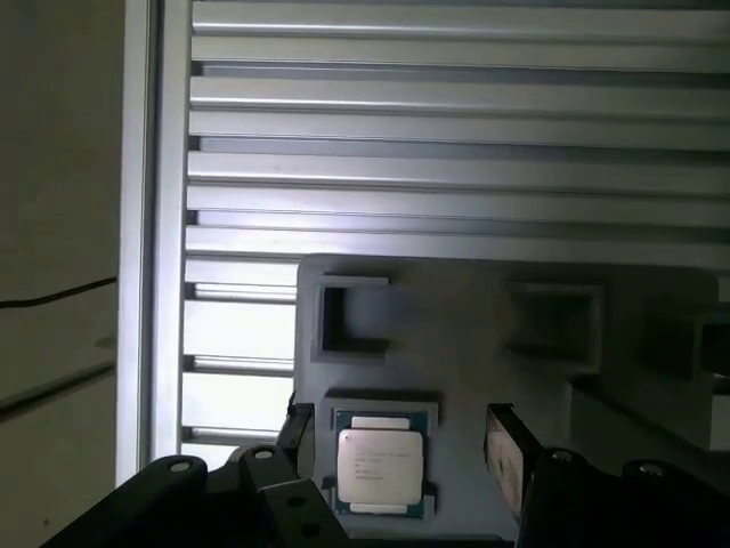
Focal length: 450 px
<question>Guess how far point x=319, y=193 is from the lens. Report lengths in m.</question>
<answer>0.240 m</answer>
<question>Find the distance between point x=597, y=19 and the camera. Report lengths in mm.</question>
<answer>232 mm</answer>
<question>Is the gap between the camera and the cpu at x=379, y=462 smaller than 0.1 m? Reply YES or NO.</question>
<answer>NO</answer>
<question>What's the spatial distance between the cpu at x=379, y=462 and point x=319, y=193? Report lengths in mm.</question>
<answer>141 mm</answer>
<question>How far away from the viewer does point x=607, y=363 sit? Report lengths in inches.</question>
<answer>9.1 in</answer>
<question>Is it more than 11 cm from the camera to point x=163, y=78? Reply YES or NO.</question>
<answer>YES</answer>
